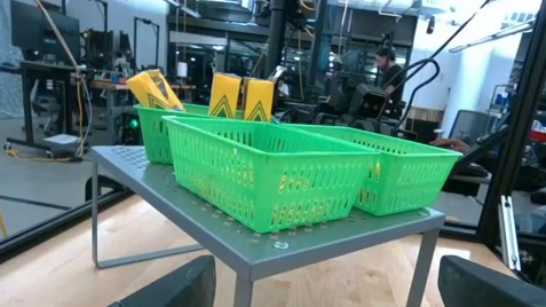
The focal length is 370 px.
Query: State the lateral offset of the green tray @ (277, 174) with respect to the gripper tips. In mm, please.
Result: 21 millimeters to the left.
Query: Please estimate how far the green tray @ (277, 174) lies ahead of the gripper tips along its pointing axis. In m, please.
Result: I'd say 0.120 meters.
